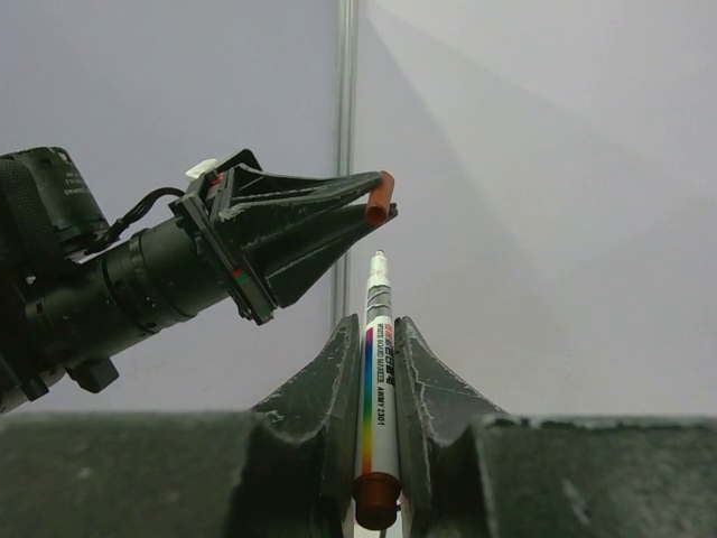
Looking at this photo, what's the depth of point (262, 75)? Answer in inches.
Looks like 34.6in.
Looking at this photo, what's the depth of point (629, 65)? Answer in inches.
Looks like 26.2in.
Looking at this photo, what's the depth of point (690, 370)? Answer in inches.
Looks like 25.2in.
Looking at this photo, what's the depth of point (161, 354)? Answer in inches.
Looks like 31.4in.
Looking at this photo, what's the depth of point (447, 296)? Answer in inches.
Looks like 35.3in.
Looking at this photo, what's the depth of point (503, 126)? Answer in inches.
Looks like 31.5in.
